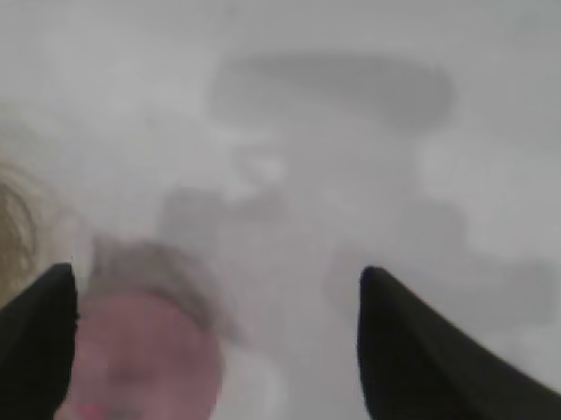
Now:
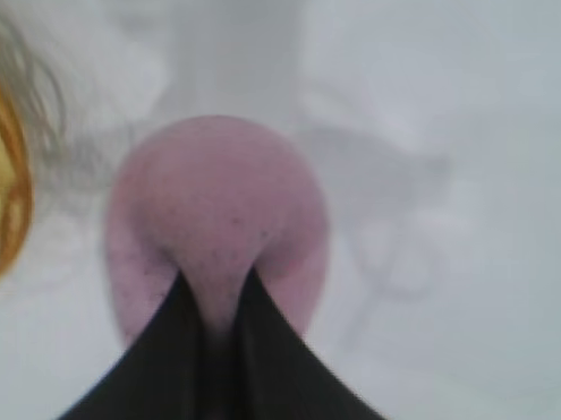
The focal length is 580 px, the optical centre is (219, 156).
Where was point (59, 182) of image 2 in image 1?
hidden
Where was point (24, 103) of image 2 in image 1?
[1, 230]
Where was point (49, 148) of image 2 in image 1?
[25, 267]
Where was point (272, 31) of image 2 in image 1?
[201, 130]
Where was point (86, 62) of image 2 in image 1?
[47, 186]
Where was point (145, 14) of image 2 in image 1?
[89, 135]
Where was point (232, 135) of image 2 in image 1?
[181, 231]
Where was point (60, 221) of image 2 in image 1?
hidden
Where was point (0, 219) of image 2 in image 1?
out of view
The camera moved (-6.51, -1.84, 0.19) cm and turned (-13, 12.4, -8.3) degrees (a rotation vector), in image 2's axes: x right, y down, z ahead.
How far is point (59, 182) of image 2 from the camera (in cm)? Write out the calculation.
Same point in image 1: hidden, so can't triangulate
Depth ~ 21.2 cm
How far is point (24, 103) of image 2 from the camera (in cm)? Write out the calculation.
Same point in image 1: (1, 230)
Lens distortion: small
Without the rotation = (1, 230) rotated by (13, -12.4, 8.3) degrees = (-158, 52)
Parallax in x = -158 - 24 = -182 px
Pixels from centre = -158 - 219 = -377 px
Depth = (focal length * move right - pixels from centre * move ahead) / parallax = (580 * (-6.51) - (-377) * 0.19) / (-182) = (-3775.8 - (-71.63)) / (-182) = -3704.17 / (-182) = 20.4 cm
